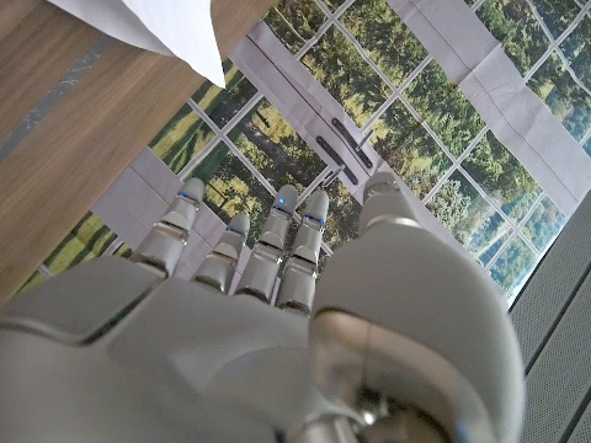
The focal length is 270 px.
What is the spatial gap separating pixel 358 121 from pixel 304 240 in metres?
0.51

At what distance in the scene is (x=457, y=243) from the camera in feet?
2.00

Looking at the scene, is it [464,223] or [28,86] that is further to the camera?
[464,223]

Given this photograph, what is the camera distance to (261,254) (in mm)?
122

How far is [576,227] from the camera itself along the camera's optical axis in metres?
1.44

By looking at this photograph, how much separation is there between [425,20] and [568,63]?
378 mm

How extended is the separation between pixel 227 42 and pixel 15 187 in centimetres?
39.2

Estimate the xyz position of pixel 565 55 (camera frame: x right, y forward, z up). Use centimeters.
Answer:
(64.9, 68.7, 36.7)

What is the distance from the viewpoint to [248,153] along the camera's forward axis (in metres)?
0.56

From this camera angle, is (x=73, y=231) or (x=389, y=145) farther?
(x=389, y=145)

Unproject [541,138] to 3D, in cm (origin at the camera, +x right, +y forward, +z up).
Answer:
(57.2, 65.8, 17.8)

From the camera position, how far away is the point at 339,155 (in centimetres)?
58.3

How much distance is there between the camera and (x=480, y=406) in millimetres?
42

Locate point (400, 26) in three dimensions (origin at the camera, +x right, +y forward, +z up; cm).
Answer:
(22.9, 61.6, 39.2)

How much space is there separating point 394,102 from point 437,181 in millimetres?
185

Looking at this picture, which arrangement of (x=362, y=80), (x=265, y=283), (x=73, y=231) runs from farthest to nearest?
(x=362, y=80) → (x=73, y=231) → (x=265, y=283)

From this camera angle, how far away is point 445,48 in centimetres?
63.0

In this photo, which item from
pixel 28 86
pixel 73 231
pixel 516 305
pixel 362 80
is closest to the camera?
pixel 28 86

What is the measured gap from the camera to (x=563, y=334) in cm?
116.4

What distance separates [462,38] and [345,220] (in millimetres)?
468

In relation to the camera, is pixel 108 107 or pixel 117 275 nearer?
pixel 117 275

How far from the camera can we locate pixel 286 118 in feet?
1.89

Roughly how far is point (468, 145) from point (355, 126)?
0.27 metres
